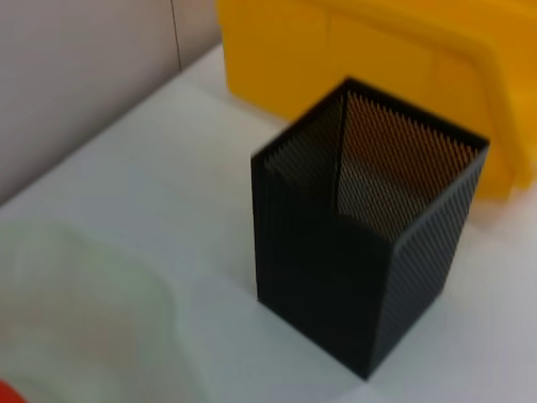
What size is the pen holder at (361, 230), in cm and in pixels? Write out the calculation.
Actual size: about 12.6 cm
Edges: (298, 330), (403, 101)
Size in the image = sqrt((403 - 298)^2 + (330 - 101)^2) = 252 px
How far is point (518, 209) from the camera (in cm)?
37.9
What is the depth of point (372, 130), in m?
0.313
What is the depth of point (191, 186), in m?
0.419
